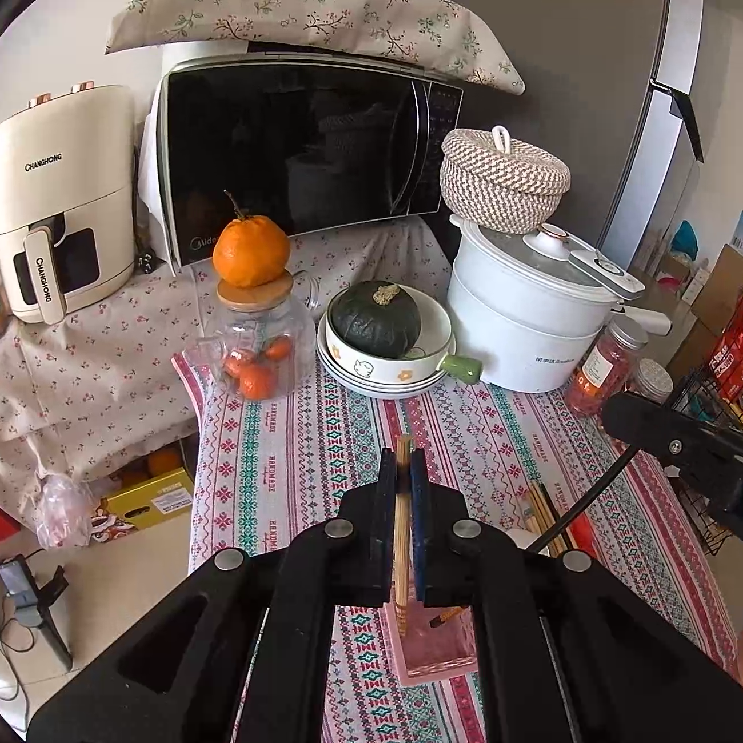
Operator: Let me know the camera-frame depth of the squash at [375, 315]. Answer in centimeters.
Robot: About 36.9 centimeters from the camera.
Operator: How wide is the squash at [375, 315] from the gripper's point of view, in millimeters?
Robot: It's about 102 millimeters across.
